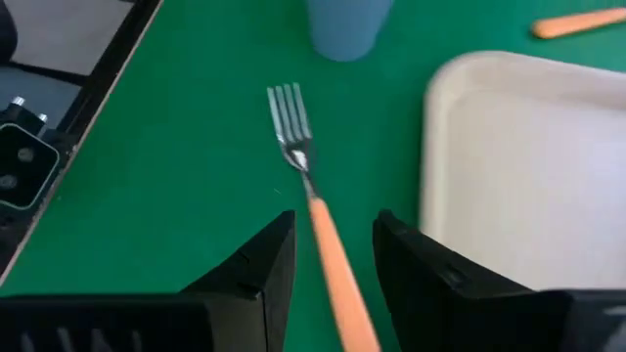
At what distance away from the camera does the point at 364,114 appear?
25.5 centimetres

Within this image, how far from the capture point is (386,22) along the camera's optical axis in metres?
0.30

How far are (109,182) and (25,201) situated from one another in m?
0.04

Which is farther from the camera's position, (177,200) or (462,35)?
(462,35)

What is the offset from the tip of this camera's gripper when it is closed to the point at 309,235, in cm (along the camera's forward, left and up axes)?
(10.5, 1.2, -2.2)

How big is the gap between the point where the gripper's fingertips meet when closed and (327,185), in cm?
12.1

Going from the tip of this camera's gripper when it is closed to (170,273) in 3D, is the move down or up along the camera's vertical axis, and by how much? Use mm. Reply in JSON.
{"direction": "down", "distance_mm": 43}

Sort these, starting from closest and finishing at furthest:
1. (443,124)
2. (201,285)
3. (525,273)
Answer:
(201,285) → (525,273) → (443,124)

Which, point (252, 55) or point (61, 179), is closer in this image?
point (61, 179)

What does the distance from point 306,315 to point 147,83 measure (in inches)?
8.40

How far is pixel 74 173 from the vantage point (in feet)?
0.72

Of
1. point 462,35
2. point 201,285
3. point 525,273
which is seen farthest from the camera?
point 462,35

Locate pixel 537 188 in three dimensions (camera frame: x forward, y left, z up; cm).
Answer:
(23.8, -17.0, -1.0)

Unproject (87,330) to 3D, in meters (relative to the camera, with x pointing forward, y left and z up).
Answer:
(0.034, 0.024, -0.017)

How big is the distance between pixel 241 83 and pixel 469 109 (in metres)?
0.19

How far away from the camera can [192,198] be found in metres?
0.22

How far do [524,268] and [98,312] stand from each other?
25.0 cm

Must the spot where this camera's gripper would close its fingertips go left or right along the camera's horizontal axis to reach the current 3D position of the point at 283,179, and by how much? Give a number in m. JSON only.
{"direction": "left", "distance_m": 0.031}

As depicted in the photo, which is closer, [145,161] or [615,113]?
[145,161]

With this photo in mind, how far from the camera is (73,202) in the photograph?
212 mm

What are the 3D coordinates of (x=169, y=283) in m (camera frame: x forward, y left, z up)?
(0.197, 0.088, -0.067)

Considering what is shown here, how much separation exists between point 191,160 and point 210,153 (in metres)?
0.01

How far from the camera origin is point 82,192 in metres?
0.22

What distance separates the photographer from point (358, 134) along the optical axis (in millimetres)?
248

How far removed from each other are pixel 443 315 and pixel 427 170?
18.5 cm

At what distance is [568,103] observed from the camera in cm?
26.8

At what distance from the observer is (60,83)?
0.816 ft
